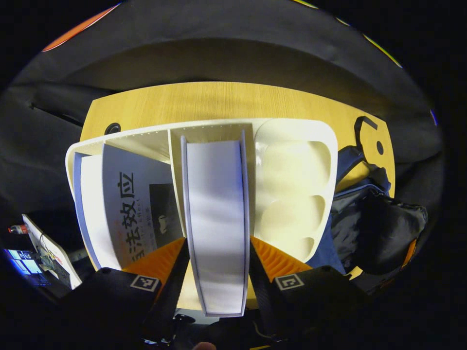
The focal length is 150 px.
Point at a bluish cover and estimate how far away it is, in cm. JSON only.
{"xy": [216, 218], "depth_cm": 9.5}
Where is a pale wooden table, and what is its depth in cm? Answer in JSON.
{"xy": [216, 99], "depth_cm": 30.8}
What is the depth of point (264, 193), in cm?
14.4
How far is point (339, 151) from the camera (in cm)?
30.4
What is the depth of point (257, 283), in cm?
8.1
